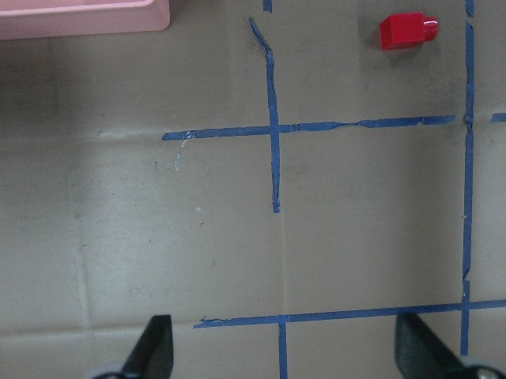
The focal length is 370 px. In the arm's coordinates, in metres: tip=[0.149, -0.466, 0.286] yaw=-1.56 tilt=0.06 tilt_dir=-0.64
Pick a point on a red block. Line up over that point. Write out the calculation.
Red block: at (403, 31)
Going straight down, the gripper lands at: (258, 224)
Offset right in the picture ≈ 0.159 m
Offset up in the picture ≈ 0.213 m
Picture right, in the arm's axes = (cos(yaw), sin(yaw)) = (cos(-1.56), sin(-1.56)) = (0.011, -1.000)
Picture up, in the arm's axes = (-sin(yaw), cos(yaw)) = (1.000, 0.011)
Move = offset right × picture right + offset up × picture up = 0.159 × (0.011, -1.000) + 0.213 × (1.000, 0.011) = (0.215, -0.157) m
Goal = tip + move = (0.149, -0.466) + (0.215, -0.157) = (0.364, -0.623) m
Length of the move = √(0.215² + (-0.157)²) = 0.266 m
Lined up already (within 0.02 m)? 0.266 ≥ 0.02, so no
